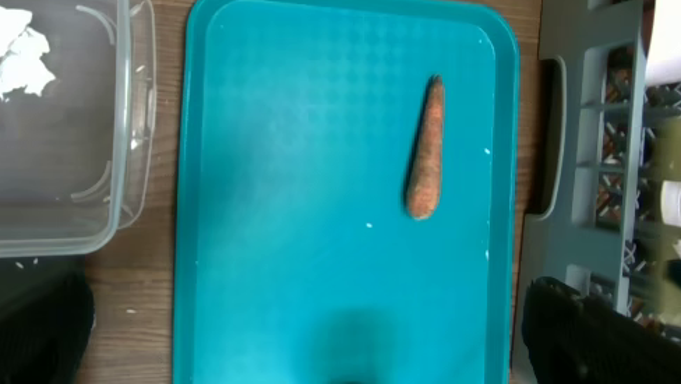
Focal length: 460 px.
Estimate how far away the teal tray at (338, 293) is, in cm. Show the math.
Actual size ≈ 30.1 cm
Opposite edges: (179, 180), (513, 191)
Size in the image = √((513 − 179)² + (191 − 180)²) = 334 px
Depth = focal length × actual size / size in the image = 460 × 30.1 / 334 = 41.5 cm
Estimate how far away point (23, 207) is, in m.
0.34
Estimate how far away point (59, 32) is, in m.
0.34
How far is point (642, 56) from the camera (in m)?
0.35
